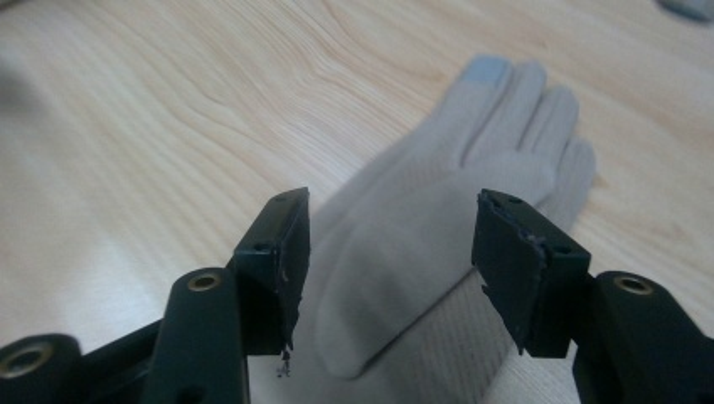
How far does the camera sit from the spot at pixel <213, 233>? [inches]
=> 5.9
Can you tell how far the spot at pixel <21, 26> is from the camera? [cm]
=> 21.5
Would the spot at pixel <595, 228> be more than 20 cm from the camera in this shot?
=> no
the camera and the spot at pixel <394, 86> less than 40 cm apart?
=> yes
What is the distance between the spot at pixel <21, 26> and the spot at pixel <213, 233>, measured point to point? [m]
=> 0.191
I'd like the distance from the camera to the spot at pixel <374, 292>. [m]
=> 0.110
